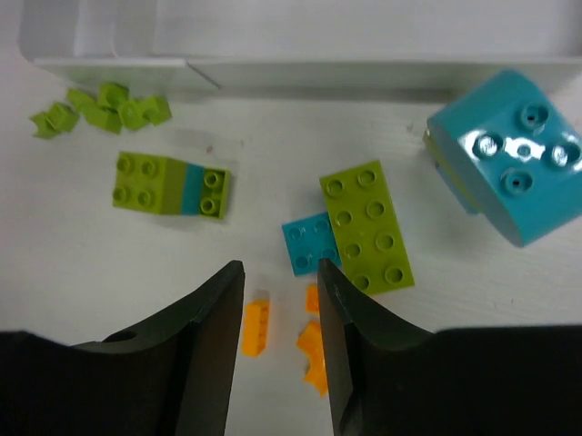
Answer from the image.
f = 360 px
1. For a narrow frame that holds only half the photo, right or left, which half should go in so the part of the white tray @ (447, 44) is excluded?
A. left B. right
A.
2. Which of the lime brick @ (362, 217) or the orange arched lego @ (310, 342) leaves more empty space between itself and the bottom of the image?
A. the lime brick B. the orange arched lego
A.
